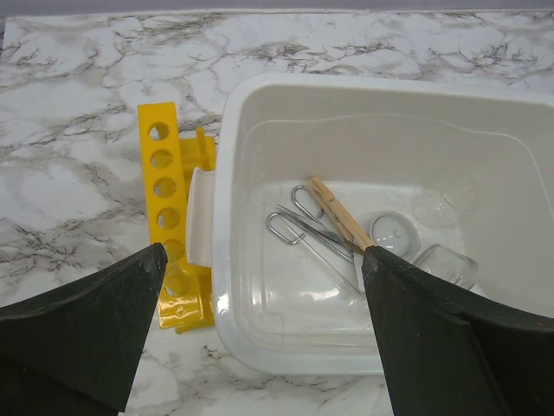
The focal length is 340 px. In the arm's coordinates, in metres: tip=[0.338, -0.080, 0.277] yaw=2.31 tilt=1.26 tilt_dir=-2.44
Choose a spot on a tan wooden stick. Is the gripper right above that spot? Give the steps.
Tan wooden stick: at (349, 227)
Where the gripper would land: (246, 312)
Gap right in the picture ≈ 0.120 m
Gap up in the picture ≈ 0.098 m
Picture right, in the arm's axes = (cos(yaw), sin(yaw)) = (cos(2.31), sin(2.31)) = (-0.674, 0.739)
Picture up, in the arm's axes = (-sin(yaw), cos(yaw)) = (-0.739, -0.674)
Move = gap right · picture right + gap up · picture up = 0.120 · (-0.674, 0.739) + 0.098 · (-0.739, -0.674) = (-0.153, 0.023) m
Target = tip + move = (0.338, -0.080) + (-0.153, 0.023) = (0.185, -0.057) m
Distance to move = √((-0.153)² + 0.023²) = 0.155 m
Lined up (within 0.02 m)? 0.155 ≥ 0.02, so no
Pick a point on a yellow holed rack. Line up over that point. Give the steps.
Yellow holed rack: at (170, 158)
Where the gripper would land: (246, 312)
Gap right in the picture ≈ -0.084 m
Gap up in the picture ≈ 0.142 m
Picture right, in the arm's axes = (cos(yaw), sin(yaw)) = (cos(2.31), sin(2.31)) = (-0.674, 0.739)
Picture up, in the arm's axes = (-sin(yaw), cos(yaw)) = (-0.739, -0.674)
Move = gap right · picture right + gap up · picture up = -0.084 · (-0.674, 0.739) + 0.142 · (-0.739, -0.674) = (-0.048, -0.158) m
Target = tip + move = (0.338, -0.080) + (-0.048, -0.158) = (0.290, -0.238) m
Distance to move = √((-0.048)² + (-0.158)²) = 0.165 m
Already lined up (within 0.02 m)? 0.165 ≥ 0.02, so no
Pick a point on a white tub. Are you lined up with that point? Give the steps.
White tub: at (374, 136)
Where the gripper would land: (246, 312)
Gap right in the picture ≈ 0.121 m
Gap up in the picture ≈ 0.161 m
Picture right, in the arm's axes = (cos(yaw), sin(yaw)) = (cos(2.31), sin(2.31)) = (-0.674, 0.739)
Picture up, in the arm's axes = (-sin(yaw), cos(yaw)) = (-0.739, -0.674)
Move = gap right · picture right + gap up · picture up = 0.121 · (-0.674, 0.739) + 0.161 · (-0.739, -0.674) = (-0.201, -0.019) m
Target = tip + move = (0.338, -0.080) + (-0.201, -0.019) = (0.137, -0.099) m
Distance to move = √((-0.201)² + (-0.019)²) = 0.202 m
Lined up (within 0.02 m)? 0.202 ≥ 0.02, so no
